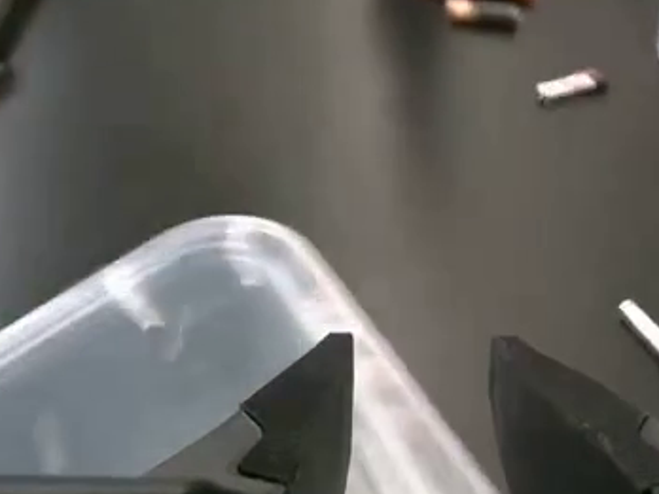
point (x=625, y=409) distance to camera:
7.4 cm
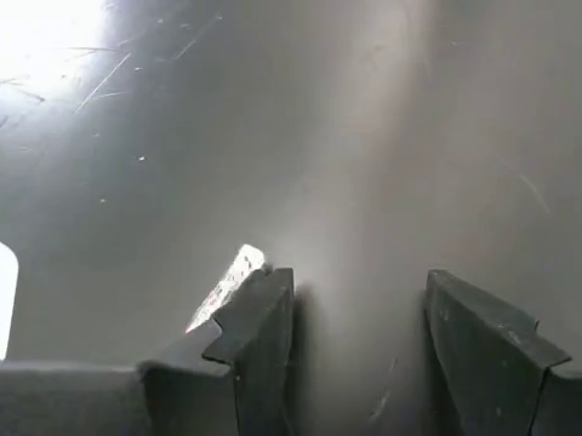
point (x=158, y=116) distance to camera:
16.0 cm
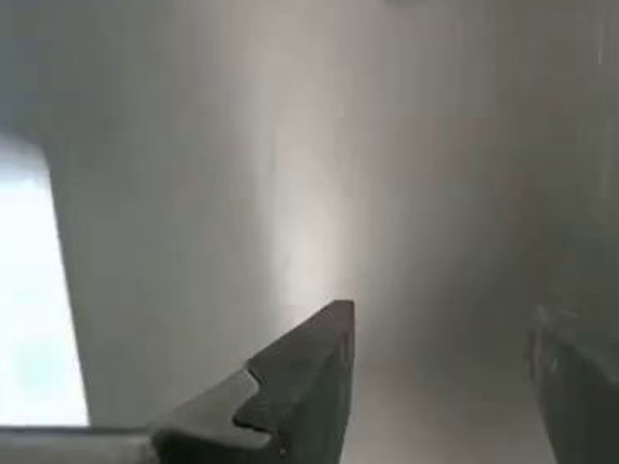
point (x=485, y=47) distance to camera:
16.0 cm
